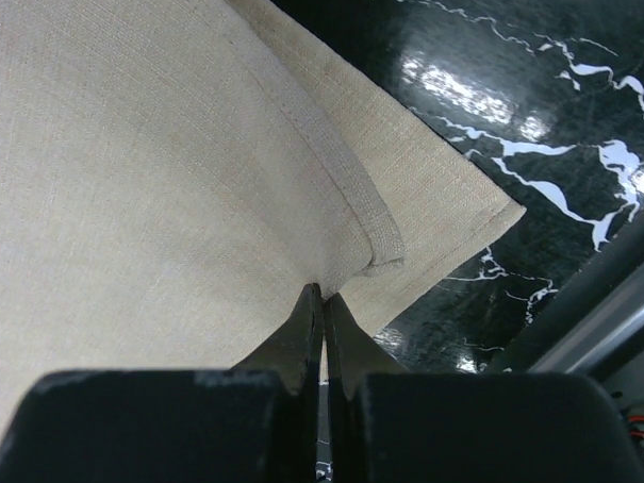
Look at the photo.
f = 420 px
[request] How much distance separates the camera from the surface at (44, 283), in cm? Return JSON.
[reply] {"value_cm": 20.6}
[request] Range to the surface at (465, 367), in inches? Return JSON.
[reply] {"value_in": 9.7}
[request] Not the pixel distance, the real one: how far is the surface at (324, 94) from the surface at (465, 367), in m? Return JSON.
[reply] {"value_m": 0.178}
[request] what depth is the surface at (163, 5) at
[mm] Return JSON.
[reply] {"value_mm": 142}
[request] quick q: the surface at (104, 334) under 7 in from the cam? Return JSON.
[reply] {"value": false}
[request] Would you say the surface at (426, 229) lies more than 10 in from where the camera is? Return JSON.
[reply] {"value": false}
